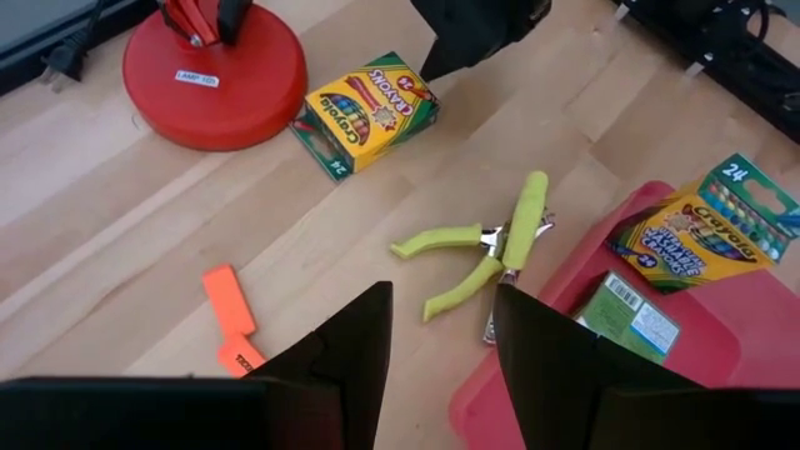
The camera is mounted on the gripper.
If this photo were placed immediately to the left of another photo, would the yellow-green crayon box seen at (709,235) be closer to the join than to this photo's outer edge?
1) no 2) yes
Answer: 2
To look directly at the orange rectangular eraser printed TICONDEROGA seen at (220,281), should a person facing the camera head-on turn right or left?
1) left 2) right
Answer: 2
